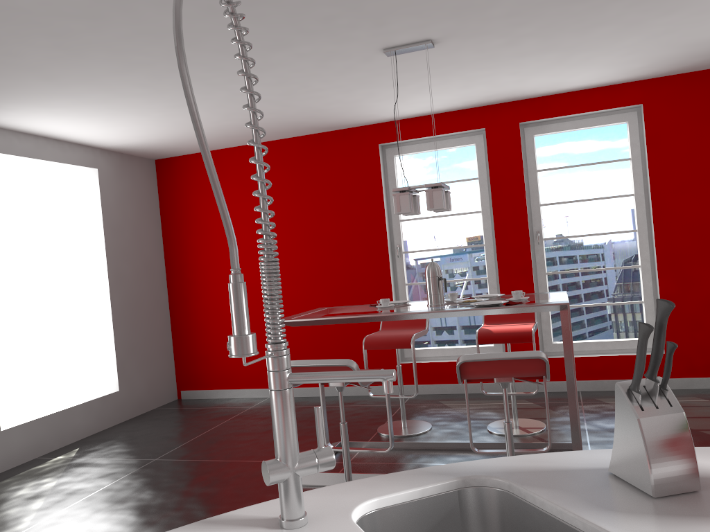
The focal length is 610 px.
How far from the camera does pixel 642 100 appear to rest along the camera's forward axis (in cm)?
514

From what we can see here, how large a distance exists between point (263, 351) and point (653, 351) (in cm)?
551

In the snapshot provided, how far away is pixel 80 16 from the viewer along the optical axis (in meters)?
2.93

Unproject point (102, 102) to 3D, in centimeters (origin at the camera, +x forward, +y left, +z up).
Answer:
(437, 179, 116)

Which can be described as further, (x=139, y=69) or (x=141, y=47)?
(x=139, y=69)

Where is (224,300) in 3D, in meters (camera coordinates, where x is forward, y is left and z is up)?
(6.43, 1.37, -0.36)

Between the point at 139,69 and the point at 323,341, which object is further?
the point at 323,341

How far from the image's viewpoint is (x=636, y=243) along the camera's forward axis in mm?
5308

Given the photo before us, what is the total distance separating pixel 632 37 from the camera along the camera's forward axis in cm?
401

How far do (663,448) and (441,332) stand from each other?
15.9 feet

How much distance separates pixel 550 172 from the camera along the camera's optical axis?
5503 millimetres

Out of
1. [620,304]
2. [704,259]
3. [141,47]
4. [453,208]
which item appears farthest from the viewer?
[453,208]

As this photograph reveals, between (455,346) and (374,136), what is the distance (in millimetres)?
2137

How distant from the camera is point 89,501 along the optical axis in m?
3.77

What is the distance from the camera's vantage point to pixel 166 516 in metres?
3.41

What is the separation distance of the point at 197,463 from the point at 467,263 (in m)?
2.95

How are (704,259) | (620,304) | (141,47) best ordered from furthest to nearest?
1. (620,304)
2. (704,259)
3. (141,47)

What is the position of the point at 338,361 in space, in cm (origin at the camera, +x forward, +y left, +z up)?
(292, 8, -45)

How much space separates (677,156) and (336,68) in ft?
9.77

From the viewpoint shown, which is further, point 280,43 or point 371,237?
point 371,237

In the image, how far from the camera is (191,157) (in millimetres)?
6490

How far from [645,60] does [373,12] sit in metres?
2.48

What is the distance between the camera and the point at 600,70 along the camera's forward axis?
15.5 ft
